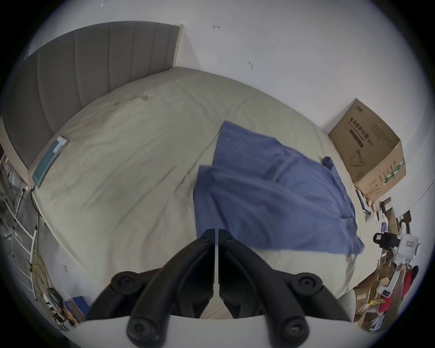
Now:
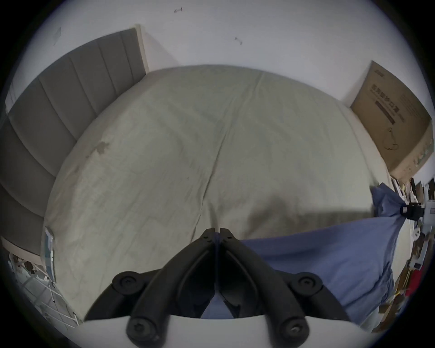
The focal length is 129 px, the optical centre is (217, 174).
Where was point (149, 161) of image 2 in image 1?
[186, 112]
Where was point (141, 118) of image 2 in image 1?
[177, 92]
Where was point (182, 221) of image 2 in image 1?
[204, 138]
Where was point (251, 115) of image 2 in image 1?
[247, 112]
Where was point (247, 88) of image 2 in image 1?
[247, 98]
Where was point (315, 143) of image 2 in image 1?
[284, 136]
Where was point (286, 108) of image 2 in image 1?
[270, 115]
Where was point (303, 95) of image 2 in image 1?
[286, 113]
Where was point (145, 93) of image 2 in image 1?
[177, 79]
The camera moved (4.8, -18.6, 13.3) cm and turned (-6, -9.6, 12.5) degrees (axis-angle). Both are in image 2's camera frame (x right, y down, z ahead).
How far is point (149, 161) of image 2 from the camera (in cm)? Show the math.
In image 1: (186, 112)
Lens distortion: too large to triangulate
Depth ≈ 22.2 cm
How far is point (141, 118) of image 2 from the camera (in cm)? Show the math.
In image 1: (177, 92)
Lens distortion: too large to triangulate
Depth ≈ 29.4 cm
